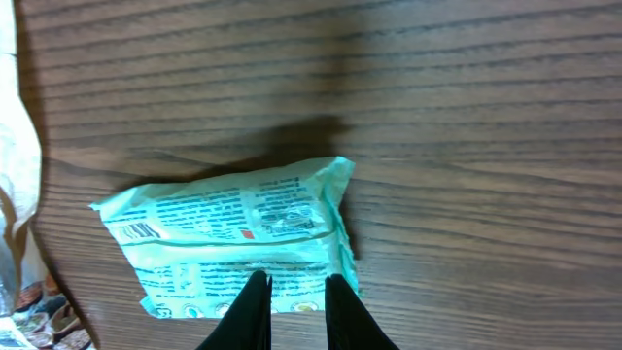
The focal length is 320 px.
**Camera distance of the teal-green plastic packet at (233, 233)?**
roughly 13.7 cm

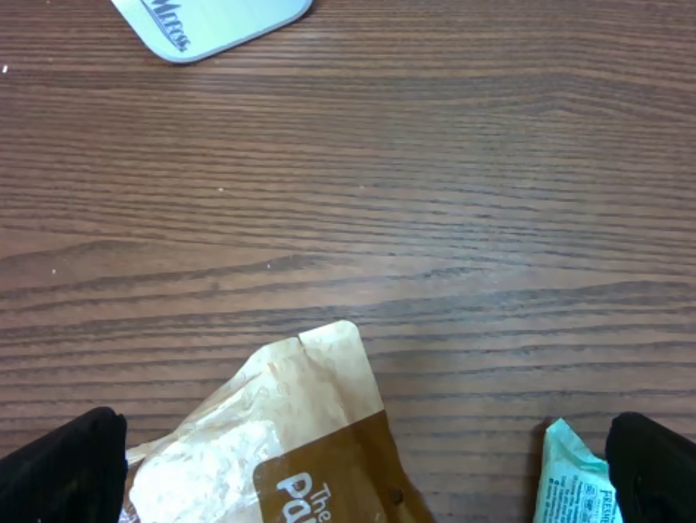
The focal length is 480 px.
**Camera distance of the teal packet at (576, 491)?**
roughly 17.3 cm

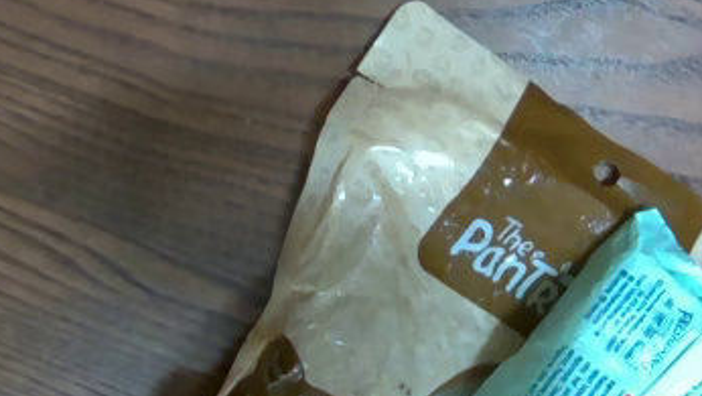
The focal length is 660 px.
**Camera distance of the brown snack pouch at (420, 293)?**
roughly 18.7 cm

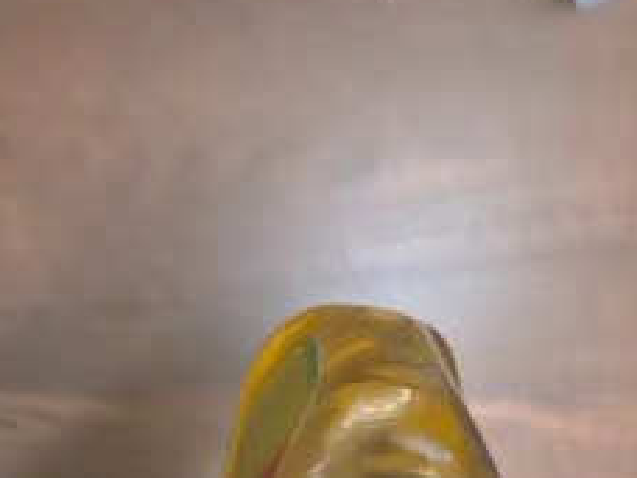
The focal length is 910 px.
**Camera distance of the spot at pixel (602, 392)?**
roughly 46.3 cm

